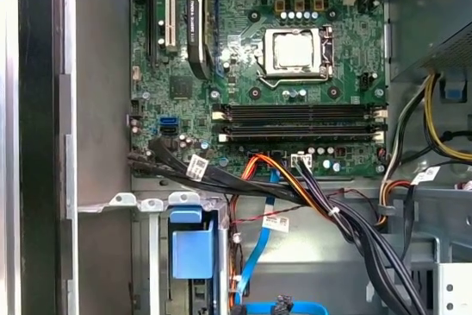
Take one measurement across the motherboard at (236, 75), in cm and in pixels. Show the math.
Physical size ≈ 24.0 cm
Opposite edges: (132, 75), (384, 75)
Apparent size = 384 − 132 = 252 px
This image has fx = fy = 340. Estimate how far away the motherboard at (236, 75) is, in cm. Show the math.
Depth = focal length × physical size ÷ apparent size = 340 × 24.0 ÷ 252 = 32.4 cm
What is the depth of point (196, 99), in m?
0.33
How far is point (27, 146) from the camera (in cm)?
17.1
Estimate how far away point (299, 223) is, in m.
0.34
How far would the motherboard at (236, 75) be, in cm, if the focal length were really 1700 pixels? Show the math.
Depth = focal length × physical size ÷ apparent size = 1700 × 24.0 ÷ 252 = 161.9 cm
